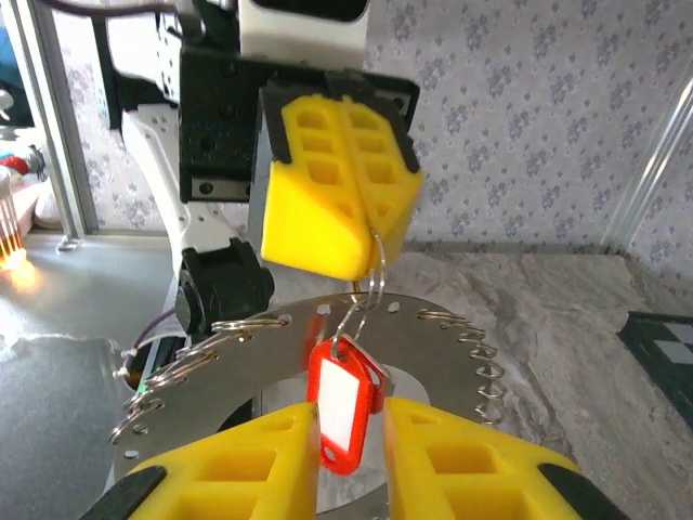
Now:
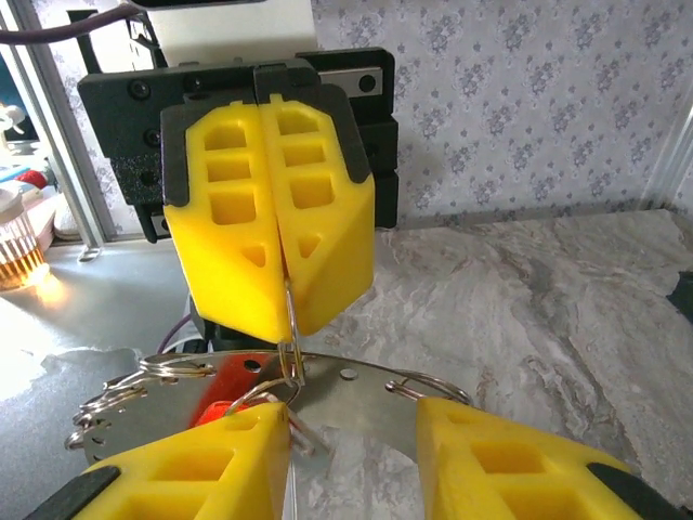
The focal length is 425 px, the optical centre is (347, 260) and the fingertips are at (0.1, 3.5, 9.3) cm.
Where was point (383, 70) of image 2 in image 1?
[411, 97]
